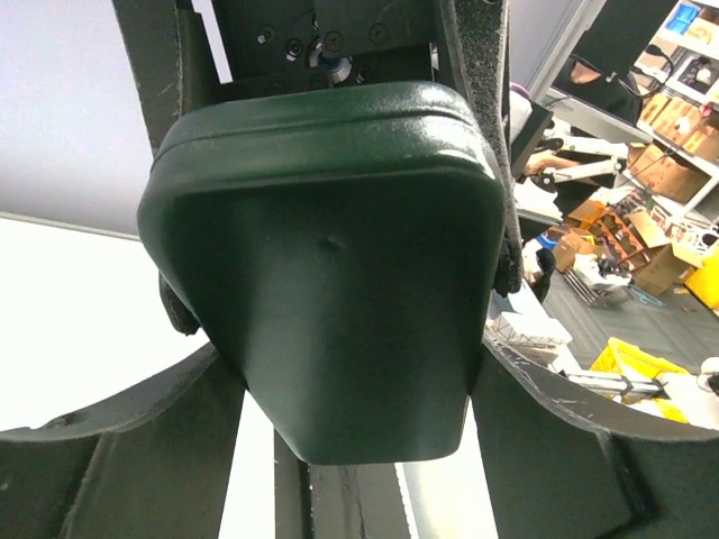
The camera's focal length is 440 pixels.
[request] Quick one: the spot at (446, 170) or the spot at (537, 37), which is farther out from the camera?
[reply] the spot at (537, 37)
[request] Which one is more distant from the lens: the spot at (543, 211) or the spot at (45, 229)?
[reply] the spot at (543, 211)
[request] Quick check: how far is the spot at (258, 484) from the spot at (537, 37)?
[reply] 0.750 m
